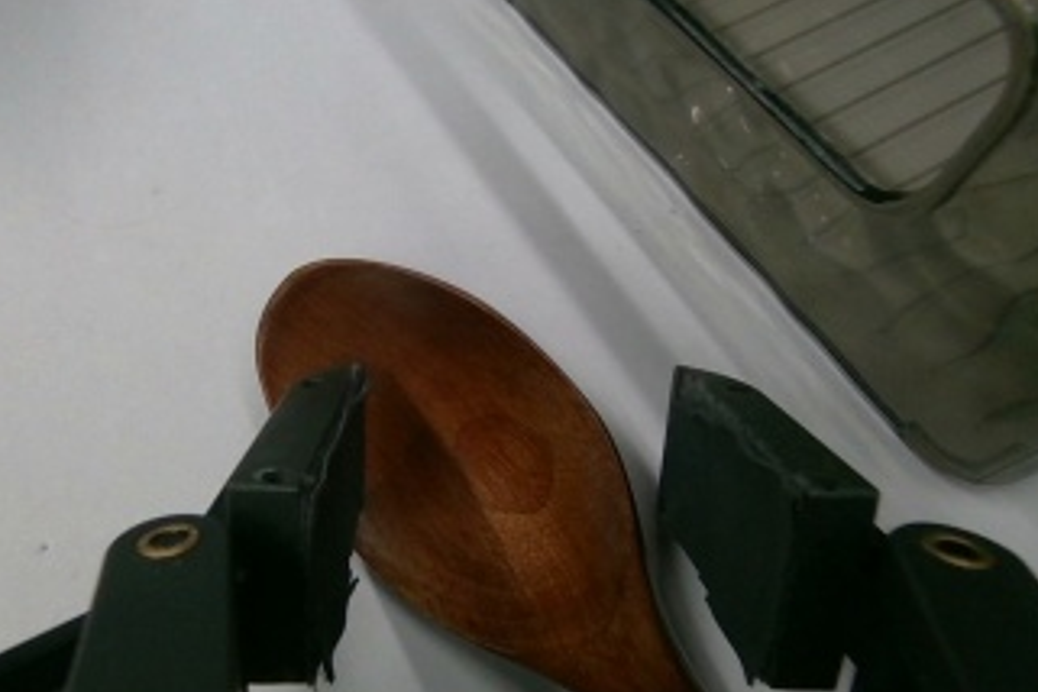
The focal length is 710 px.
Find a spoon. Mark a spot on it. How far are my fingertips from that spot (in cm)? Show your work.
Where the fingertips would meet: pixel (500, 406), depth ≈ 11.2 cm
Spoon: pixel (499, 538), depth ≈ 9.2 cm
Forward = object depth - fingertip depth = 9.2 - 11.2 = -2.0 cm
Right of the fingertips ≈ -0.2 cm
Down from the fingertips ≈ 1.6 cm
Total distance = sqrt(forward^2 + right^2 + down^2) = sqrt((-2.0)^2 + (-0.2)^2 + 1.6^2) = 2.6 cm
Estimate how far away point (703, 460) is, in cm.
8.1
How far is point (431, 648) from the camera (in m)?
0.102
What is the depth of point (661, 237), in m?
0.132
